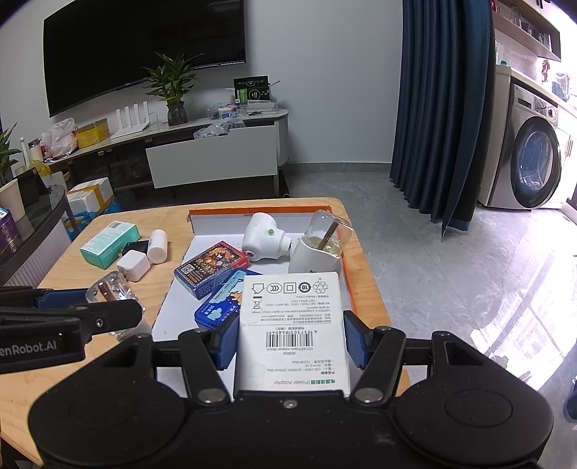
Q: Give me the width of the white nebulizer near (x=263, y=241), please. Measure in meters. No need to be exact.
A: It measures about 0.05 meters.
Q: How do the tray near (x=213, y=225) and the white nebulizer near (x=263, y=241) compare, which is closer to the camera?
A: The white nebulizer is closer to the camera.
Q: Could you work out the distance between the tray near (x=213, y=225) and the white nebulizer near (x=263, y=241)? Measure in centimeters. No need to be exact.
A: Just about 12 centimeters.
